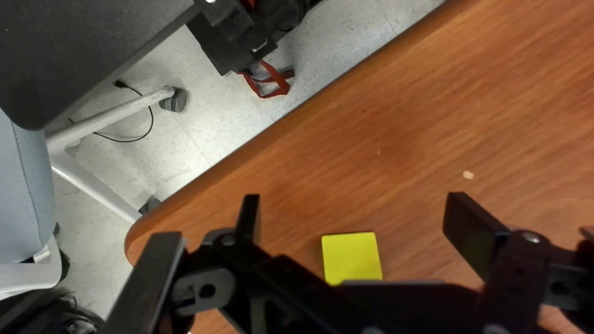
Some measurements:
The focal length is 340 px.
> closer to camera: the yellow block near x=351, y=257 or point x=300, y=303? Tell me briefly.
Point x=300, y=303, I think.
> Between point x=287, y=295 and point x=78, y=169, which is further from where the shot was taken? Tell me briefly.
Point x=78, y=169 is further away.
> What distance is there between point x=78, y=169 and the yellow block near x=351, y=257? Tell me briefly.
Around 86.3cm.
> Give me the depth of point x=497, y=213. Tell me briefly.
The camera is 18.0cm from point x=497, y=213.
> Distance of point x=112, y=141 from the lens? Tell me briefly.
I'd say 95.5cm.
> Checking: how far is point x=471, y=131 from my camera right now? Tell me briefly.
Roughly 17.1cm.
> Quick one: depth of point x=320, y=51? Tell me briefly.
Roughly 86.7cm.
